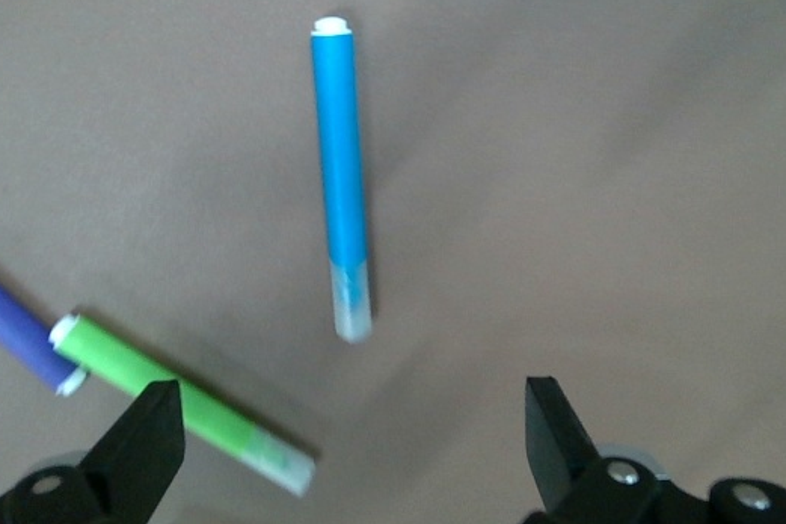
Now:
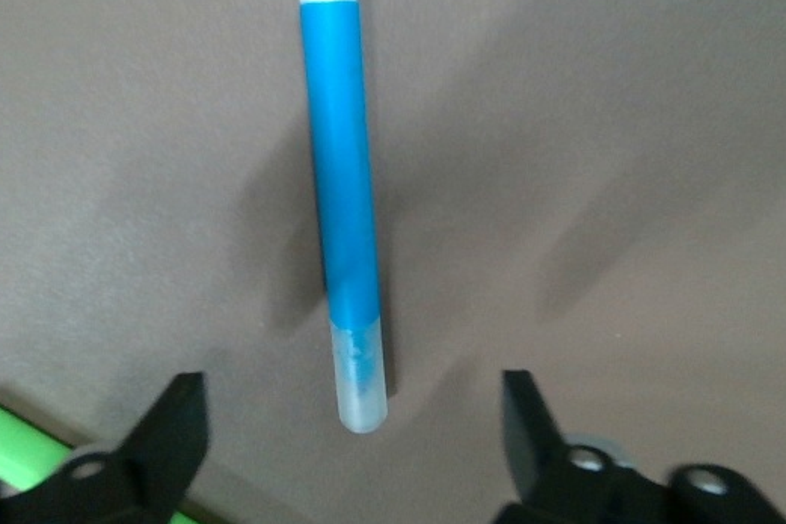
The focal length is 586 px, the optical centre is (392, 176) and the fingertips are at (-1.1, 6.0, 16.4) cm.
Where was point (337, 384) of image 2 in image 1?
[334, 306]
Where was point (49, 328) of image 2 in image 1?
[125, 265]
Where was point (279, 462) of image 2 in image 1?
[291, 364]
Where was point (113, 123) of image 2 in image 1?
[176, 117]
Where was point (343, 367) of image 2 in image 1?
[339, 293]
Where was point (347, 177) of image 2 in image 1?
[344, 162]
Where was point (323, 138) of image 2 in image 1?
[326, 135]
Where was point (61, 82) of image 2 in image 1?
[139, 88]
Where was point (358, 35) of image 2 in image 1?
[352, 58]
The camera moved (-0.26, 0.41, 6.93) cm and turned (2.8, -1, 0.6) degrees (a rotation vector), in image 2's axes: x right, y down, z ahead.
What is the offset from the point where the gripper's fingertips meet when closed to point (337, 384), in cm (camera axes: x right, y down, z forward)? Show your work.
In image 1: (334, 306)
Lens distortion: small
Without the rotation = (334, 306) rotated by (-2.8, 1, -0.6) degrees = (345, 337)
Parallax in y = 337 - 384 = -47 px
Pixels from centre = 337 - 176 = 161 px
Depth = (focal length * move down - pixels from centre * move ahead) / parallax = (586 * 0.41 - 161 * 6.93) / (-47) = (240.26 - 1115.73) / (-47) = -875.47 / (-47) = 18.6 cm
Right of the camera = (x - centre x) * depth / focal length = (337 - 392) * 18.6 / 586 = -1.7 cm
Down from the camera = (y - centre y) * depth / focal length = (384 - 176) * 18.6 / 586 = 6.6 cm
From the fingertips = (right, down, depth) - fingertips = (-1.7, 6.6, 18.6) - (-1.1, 6.0, 16.4) = (-0.6, 0.6, 2.2) cm
Would closing now pinch that exact spot? no
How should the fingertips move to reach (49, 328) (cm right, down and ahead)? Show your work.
In image 1: (125, 265)
Lens distortion: small
Without the rotation = (125, 265) rotated by (-2.8, 1, -0.6) degrees = (136, 296)
Parallax in x = 136 - 49 = 87 px
Pixels from centre = 136 - 392 = -256 px
Depth = (focal length * move right - pixels from centre * move ahead) / parallax = (586 * (-0.26) - (-256) * 6.93) / 87 = (-152.36 - (-1774.08)) / 87 = 1621.72 / 87 = 18.6 cm
Right of the camera = (x - centre x) * depth / focal length = (49 - 392) * 18.6 / 586 = -10.9 cm
Down from the camera = (y - centre y) * depth / focal length = (328 - 176) * 18.6 / 586 = 4.8 cm
From the fingertips = (right, down, depth) - fingertips = (-10.9, 4.8, 18.6) - (-1.1, 6.0, 16.4) = (-9.8, -1.2, 2.2) cm
Would closing now pinch that exact spot? no
